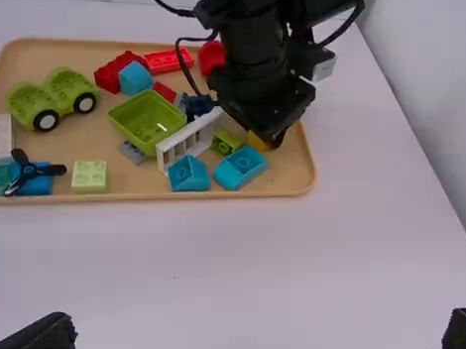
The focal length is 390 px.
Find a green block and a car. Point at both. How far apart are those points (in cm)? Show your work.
Green block: pixel (90, 173), depth ~ 39.7 cm
Car: pixel (39, 108), depth ~ 42.6 cm
Gap in the image plane ~ 10.1 cm
Depth gap = 42.6 - 39.7 = 2.9 cm
Total distance = sqrt(gap in the image plane**2 + depth gap**2) = sqrt(10.1**2 + 2.9**2) = 10.5 cm
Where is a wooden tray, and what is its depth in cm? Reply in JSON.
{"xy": [83, 138], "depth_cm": 44.6}
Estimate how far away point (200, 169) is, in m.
0.423
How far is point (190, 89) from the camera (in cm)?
52.8
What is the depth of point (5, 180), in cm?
37.9
